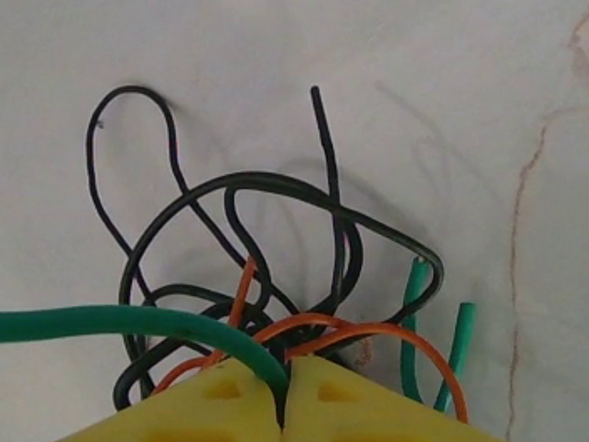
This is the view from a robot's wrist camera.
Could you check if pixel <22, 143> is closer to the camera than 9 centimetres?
No.
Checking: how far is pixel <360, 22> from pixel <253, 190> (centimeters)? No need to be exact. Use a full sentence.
The direct distance between pixel <360, 22> and pixel <253, 190> works out to 4 centimetres.
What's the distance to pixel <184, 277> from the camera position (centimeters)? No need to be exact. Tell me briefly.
The depth of pixel <184, 277> is 18 centimetres.
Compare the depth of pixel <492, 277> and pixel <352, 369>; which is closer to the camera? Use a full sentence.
Comparing pixel <492, 277> with pixel <352, 369>, the nearer to the camera is pixel <492, 277>.
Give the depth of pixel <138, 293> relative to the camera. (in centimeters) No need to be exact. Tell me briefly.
Judging by eye, pixel <138, 293> is 19 centimetres from the camera.
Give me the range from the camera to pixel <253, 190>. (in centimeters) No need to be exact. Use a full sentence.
The estimated depth of pixel <253, 190> from the camera is 15 centimetres.
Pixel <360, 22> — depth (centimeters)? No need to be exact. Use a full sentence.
In this image, the depth of pixel <360, 22> is roughly 13 centimetres.
